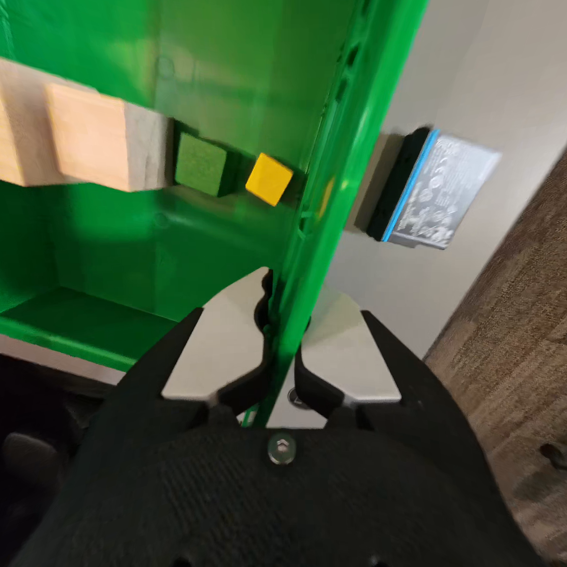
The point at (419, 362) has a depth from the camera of 7.5 cm.
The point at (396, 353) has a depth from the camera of 7.8 cm.
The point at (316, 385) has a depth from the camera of 7.0 cm.
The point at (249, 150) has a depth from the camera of 14.2 cm.
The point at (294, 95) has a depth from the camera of 12.7 cm.
